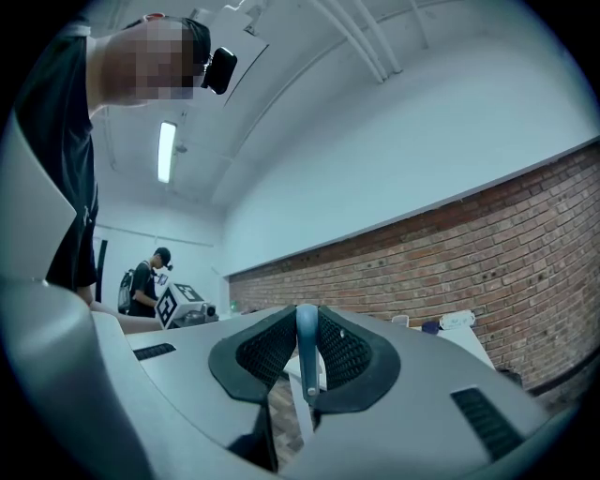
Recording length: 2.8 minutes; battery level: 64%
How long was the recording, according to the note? The recording was 2.8 minutes long.
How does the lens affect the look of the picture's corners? The wide fisheye view leaves the corners dark.
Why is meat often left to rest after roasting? So it keeps more of its juices
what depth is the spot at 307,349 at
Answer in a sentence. The picture puts the spot at 307,349 at a depth of 0.10 m.
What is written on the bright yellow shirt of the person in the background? The shirt isn't yellow; it's dark.
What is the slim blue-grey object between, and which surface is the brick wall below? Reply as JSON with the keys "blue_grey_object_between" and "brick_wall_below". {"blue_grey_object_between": "the two black gripper fingers", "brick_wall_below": "the plain white upper wall"}
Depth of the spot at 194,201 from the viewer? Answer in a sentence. The camera is separated from the spot at 194,201 by 2.80 m.
